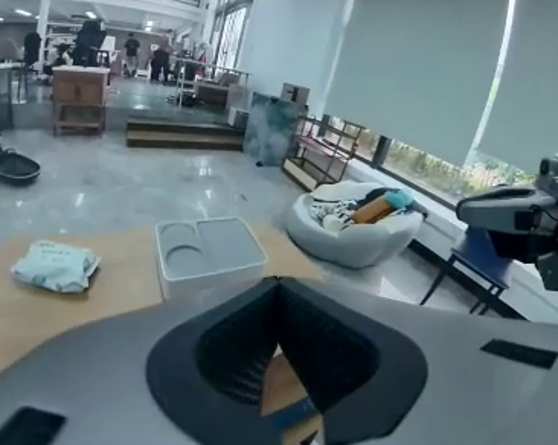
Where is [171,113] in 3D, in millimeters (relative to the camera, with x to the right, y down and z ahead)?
(-1579, -1526, 2887)

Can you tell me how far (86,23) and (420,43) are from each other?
423.5 centimetres

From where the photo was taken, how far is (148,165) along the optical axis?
1.979m

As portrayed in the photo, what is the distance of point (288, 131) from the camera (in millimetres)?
2525

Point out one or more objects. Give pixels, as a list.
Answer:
- drawer [285,386]

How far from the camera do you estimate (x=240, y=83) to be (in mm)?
3586

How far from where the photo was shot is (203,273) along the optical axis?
0.526m

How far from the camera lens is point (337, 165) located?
2.319 m

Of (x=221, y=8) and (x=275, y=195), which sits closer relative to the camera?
(x=275, y=195)

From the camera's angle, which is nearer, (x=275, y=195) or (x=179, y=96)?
(x=275, y=195)

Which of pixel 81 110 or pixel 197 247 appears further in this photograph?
pixel 81 110

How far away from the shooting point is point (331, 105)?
2503mm

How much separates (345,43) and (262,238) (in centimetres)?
260.0

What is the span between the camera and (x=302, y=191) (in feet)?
7.837

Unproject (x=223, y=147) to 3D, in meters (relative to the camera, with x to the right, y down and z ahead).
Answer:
(-0.728, -0.962, 2.817)

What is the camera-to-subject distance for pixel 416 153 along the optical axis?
2.032m

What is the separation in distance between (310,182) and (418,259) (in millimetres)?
1235

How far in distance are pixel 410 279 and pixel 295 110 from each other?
6.687 ft
